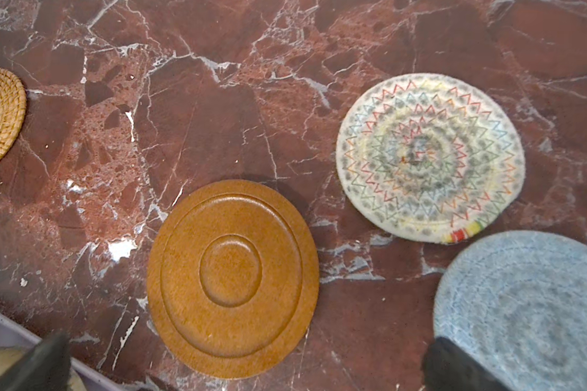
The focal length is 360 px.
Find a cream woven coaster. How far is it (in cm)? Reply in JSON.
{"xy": [431, 158], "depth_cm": 22.4}
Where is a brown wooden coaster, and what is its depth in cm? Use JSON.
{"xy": [232, 279], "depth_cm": 22.4}
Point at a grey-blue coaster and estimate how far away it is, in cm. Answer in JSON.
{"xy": [560, 345], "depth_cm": 17.8}
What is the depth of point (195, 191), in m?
0.245
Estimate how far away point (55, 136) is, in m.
0.299
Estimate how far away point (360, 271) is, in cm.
21.6
